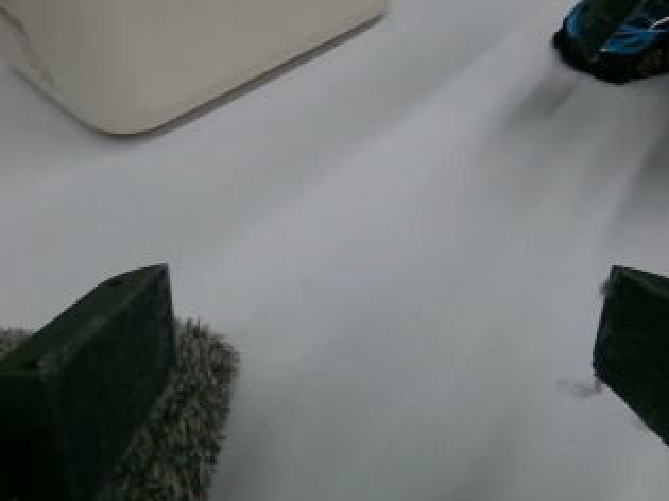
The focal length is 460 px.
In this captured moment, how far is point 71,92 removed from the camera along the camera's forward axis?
23.4 centimetres

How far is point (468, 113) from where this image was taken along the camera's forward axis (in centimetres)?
26.7

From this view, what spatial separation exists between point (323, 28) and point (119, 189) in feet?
0.550

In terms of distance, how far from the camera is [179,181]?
0.236 metres

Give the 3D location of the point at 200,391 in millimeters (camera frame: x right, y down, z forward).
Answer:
(-42, 44, 144)

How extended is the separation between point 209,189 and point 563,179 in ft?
0.584

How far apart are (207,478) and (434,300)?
10.4 centimetres

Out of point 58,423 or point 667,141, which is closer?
point 58,423

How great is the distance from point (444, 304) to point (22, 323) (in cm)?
16.9

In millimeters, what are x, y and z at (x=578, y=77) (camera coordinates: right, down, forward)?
(157, -111, 290)

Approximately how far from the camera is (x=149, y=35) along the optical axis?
216 mm

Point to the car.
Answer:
(640, 41)

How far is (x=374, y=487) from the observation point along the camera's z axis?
0.141 metres

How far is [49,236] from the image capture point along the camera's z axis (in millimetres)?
214

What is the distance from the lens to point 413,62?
30.5 cm

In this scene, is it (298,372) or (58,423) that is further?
(298,372)

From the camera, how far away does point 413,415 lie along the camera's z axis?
0.156 metres

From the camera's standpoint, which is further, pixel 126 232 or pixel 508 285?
pixel 126 232
